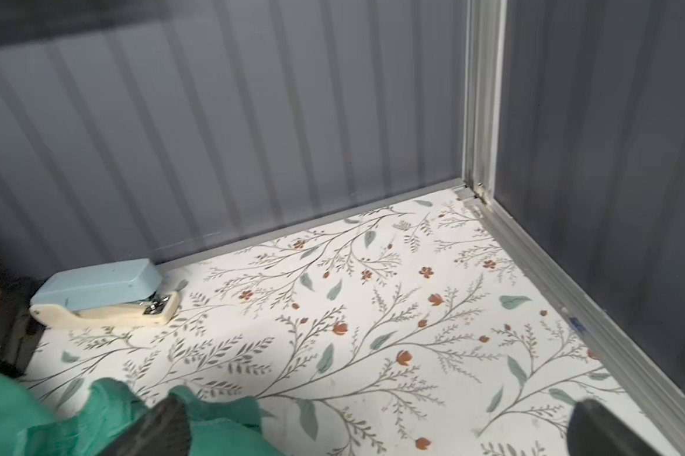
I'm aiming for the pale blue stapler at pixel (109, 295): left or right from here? left
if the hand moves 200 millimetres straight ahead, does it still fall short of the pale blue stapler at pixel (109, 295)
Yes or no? yes
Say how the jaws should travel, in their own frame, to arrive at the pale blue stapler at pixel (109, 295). left 292 millimetres, down 185 millimetres, forward 265 millimetres
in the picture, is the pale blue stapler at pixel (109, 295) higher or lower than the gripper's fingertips higher
